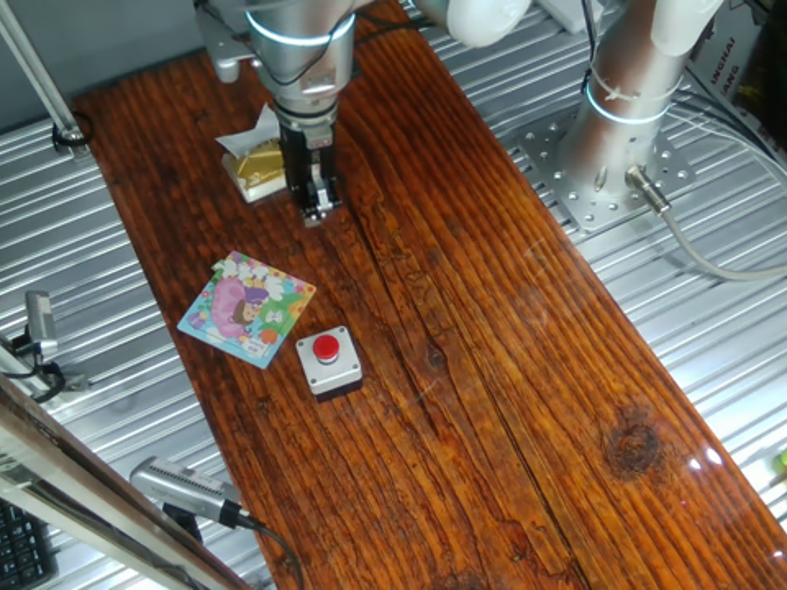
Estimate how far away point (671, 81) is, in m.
1.027
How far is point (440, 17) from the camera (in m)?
0.666
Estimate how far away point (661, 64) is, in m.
0.987
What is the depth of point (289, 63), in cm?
70.8
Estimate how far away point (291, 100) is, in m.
0.748
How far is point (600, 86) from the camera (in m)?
1.062
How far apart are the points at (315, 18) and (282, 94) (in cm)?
9.7
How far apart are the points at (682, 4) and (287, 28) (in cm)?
48.2
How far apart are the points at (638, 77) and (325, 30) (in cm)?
49.6
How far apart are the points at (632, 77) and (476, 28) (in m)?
0.426
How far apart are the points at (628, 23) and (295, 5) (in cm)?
48.8
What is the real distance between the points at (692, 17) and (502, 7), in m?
0.374
